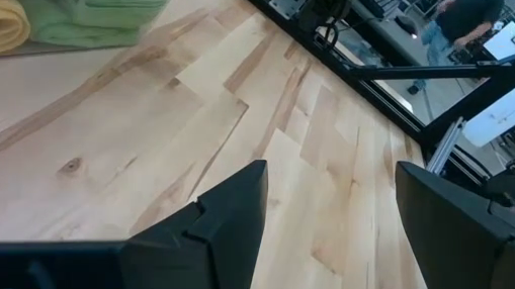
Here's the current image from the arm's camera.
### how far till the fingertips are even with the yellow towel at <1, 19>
Around 15.1 cm.

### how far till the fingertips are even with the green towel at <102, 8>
Around 19.1 cm.

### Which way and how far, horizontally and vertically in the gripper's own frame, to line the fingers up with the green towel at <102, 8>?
Left by 17.9 cm and up by 4.8 cm.

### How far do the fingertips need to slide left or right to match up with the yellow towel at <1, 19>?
Left by 23.2 cm.

